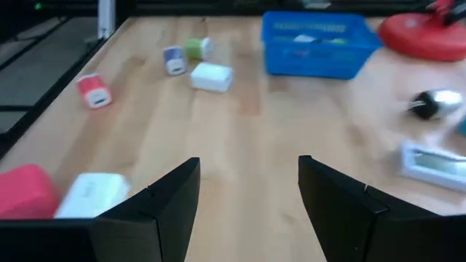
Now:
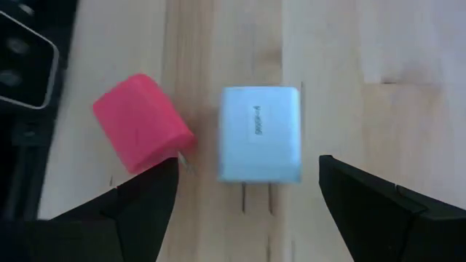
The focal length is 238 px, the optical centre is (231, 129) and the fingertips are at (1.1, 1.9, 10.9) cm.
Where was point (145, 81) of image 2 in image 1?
[35, 168]
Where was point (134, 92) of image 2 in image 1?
[22, 173]
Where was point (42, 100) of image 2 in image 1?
out of view
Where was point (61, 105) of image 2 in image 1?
out of view
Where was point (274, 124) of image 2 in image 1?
[97, 192]
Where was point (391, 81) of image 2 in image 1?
[205, 178]
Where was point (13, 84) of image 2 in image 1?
out of view
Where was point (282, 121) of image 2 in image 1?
[103, 191]
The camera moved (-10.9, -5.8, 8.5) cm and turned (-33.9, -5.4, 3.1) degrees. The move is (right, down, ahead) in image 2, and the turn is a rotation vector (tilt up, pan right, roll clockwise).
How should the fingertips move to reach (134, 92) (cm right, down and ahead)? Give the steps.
In image 1: (22, 173)
Lens distortion: small
Corrected for the turn = (22, 173) rotated by (33.9, 5.4, -3.1) degrees = (48, 39)
Parallax in x = 48 − 134 = -86 px
Pixels from centre = 48 − 231 = -183 px
Depth = (focal length × move right − pixels from centre × move ahead) ÷ parallax = (238 × (-10.9) − (-183) × 8.5) ÷ (-86) = (-2594.2 − (-1555.5)) ÷ (-86) = -1038.7 ÷ (-86) = 12.1 cm
Right of the camera = (x − centre x) × depth ÷ focal length = (134 − 231) × 12.1 ÷ 238 = -4.9 cm
Down from the camera = (y − centre y) × depth ÷ focal length = (92 − 129) × 12.1 ÷ 238 = -1.9 cm
Offset = (right, down, depth) − fingertips = (-4.9, -1.9, 12.1) − (1.1, 1.9, 10.9) = (-6.0, -3.8, 1.2) cm
If I closed now, would that point be between the fingertips? no
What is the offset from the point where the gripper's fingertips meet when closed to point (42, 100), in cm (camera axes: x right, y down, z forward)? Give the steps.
In image 1: out of view, so can't triangulate
Depth by eye ≈ 13.2 cm
Right of the camera ≈ -10.7 cm
Down from the camera ≈ -1.6 cm
Offset = (right, down, depth) − fingertips = (-10.7, -1.6, 13.2) − (1.1, 1.9, 10.9) = (-11.8, -3.5, 2.3) cm
If I closed now, would that point be between the fingertips? no
